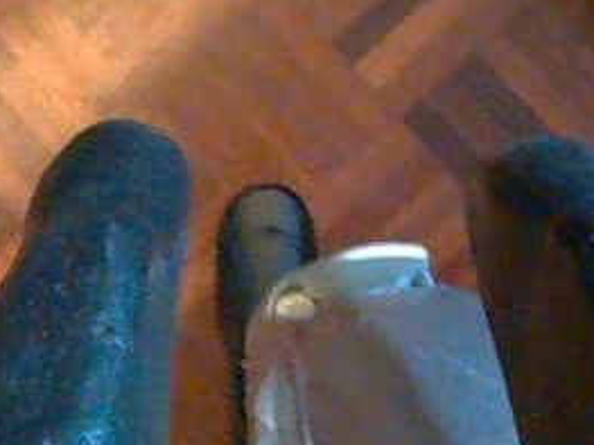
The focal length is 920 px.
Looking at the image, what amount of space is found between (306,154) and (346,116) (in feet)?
0.135

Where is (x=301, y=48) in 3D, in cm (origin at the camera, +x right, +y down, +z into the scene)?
(0.4, -12.7, 66.0)

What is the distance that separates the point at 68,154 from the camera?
0.092m

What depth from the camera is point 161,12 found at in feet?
2.153

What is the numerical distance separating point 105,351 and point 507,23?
0.640 metres

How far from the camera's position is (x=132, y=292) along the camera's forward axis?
6.9cm

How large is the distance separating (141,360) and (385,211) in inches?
24.11

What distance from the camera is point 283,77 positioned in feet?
2.173

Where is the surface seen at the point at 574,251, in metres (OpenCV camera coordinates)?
(0.023, 0.002, 0.077)

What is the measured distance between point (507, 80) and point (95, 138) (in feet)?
1.983

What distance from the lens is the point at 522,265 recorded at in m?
0.090

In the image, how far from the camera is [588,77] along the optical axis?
66.3 cm

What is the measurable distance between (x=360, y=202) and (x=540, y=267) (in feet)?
1.937

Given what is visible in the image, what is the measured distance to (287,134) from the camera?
2.186ft

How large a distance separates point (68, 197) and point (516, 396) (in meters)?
0.050

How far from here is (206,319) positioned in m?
0.671

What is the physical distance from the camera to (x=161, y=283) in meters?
0.075

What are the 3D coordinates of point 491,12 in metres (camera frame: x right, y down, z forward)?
(0.143, -0.154, 0.660)
